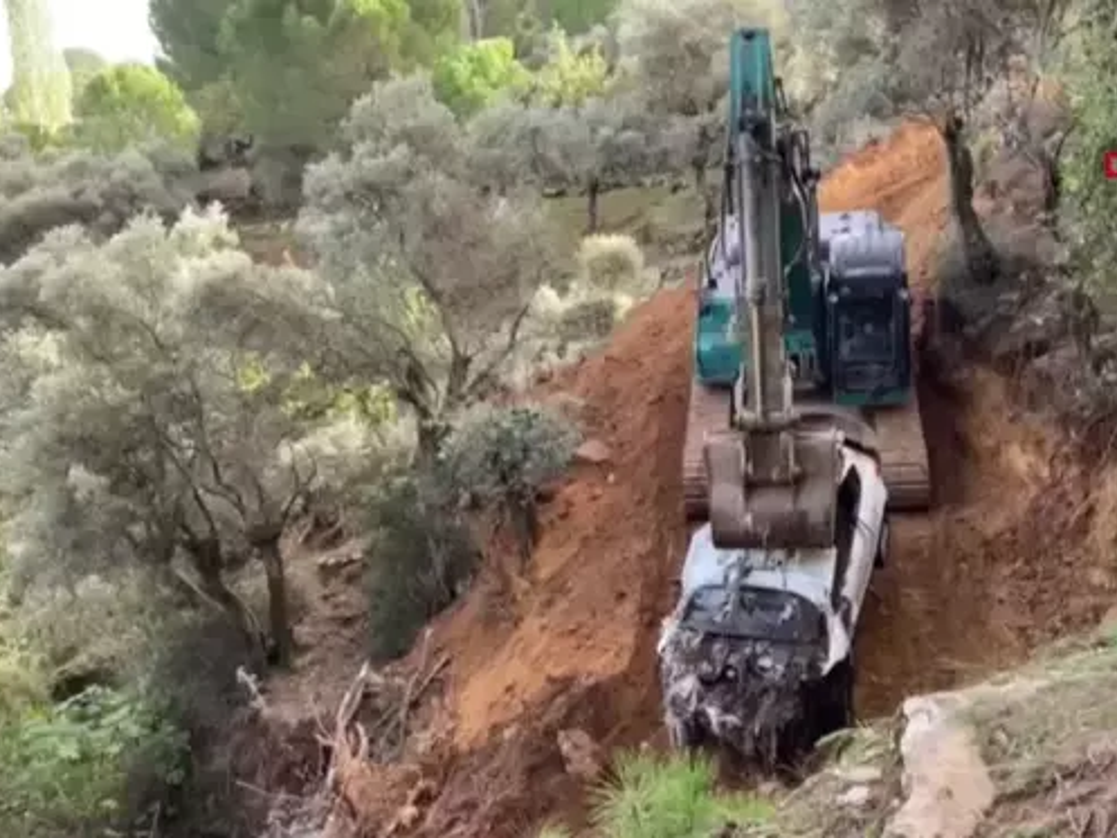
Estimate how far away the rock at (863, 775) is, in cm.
559.0
